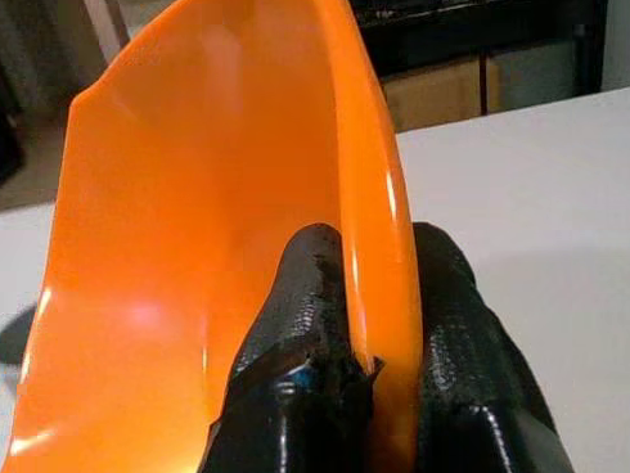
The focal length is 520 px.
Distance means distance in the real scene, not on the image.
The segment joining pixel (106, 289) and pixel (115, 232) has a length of 2.3 centimeters.
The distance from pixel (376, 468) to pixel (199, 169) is 14.5 centimeters.
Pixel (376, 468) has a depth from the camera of 6.4 centimeters.
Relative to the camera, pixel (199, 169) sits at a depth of 19.0 centimeters.
